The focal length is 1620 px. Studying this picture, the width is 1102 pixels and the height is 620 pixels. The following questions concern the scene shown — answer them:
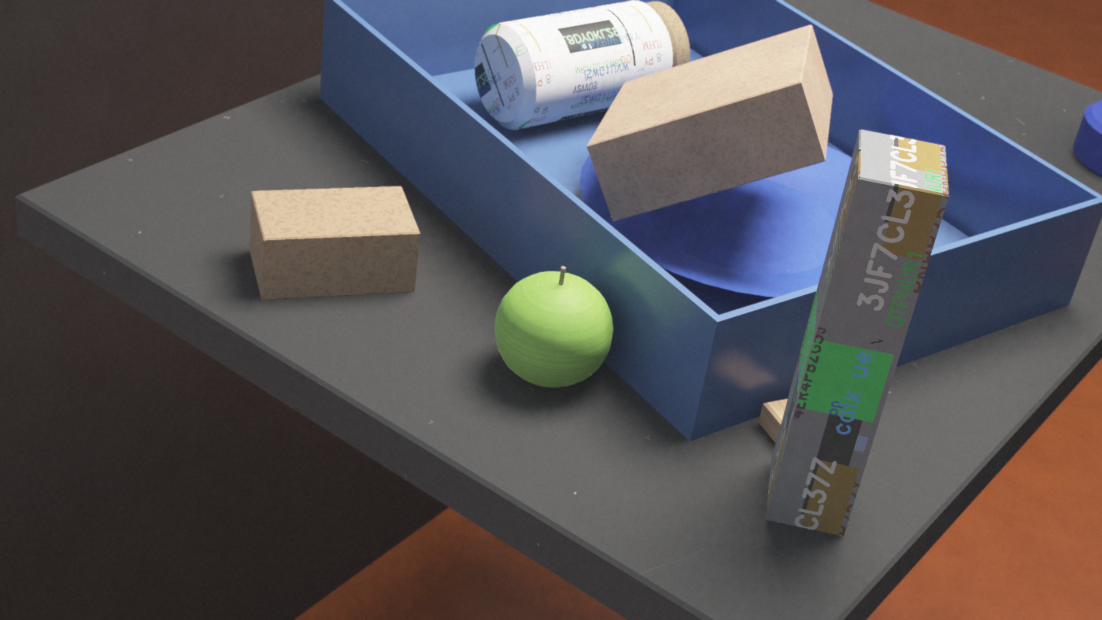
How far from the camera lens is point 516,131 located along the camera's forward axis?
3.519 ft

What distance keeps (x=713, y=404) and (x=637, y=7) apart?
0.371 meters

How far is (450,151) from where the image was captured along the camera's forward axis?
95.7 cm

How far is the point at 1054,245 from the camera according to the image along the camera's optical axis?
93.6cm

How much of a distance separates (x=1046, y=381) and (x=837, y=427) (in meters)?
0.224

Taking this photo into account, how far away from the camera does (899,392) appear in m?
0.888

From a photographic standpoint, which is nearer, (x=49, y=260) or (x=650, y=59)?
(x=650, y=59)

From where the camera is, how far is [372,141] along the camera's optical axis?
103.5 centimetres

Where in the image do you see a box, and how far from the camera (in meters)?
[856,328], 0.716 meters

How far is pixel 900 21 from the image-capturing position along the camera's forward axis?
4.334 feet

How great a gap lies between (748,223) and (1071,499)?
3.960 feet

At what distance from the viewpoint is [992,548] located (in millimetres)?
1946

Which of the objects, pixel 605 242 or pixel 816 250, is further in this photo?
pixel 816 250

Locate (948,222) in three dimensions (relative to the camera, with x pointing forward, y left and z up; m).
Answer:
(1.045, -0.257, 0.057)

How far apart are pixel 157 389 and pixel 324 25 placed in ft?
1.416

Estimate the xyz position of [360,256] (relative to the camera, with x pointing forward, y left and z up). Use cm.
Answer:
(88.2, 10.4, 2.9)

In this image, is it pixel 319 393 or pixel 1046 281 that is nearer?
pixel 319 393

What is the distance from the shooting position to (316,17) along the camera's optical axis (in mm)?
1309
